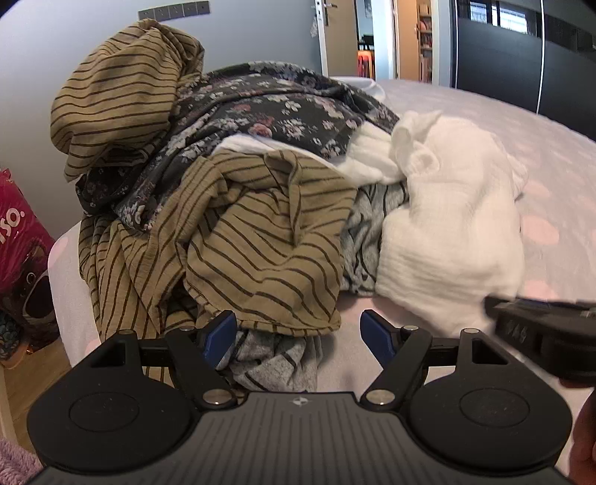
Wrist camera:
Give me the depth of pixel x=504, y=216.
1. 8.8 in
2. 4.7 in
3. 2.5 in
1
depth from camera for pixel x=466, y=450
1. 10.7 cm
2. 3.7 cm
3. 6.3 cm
2
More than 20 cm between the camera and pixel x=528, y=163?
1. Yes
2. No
1
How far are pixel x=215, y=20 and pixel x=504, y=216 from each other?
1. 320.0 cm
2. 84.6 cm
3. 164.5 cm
3
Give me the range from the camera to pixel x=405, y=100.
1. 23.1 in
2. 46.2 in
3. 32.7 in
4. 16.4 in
3
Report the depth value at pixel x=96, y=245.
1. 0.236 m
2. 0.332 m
1
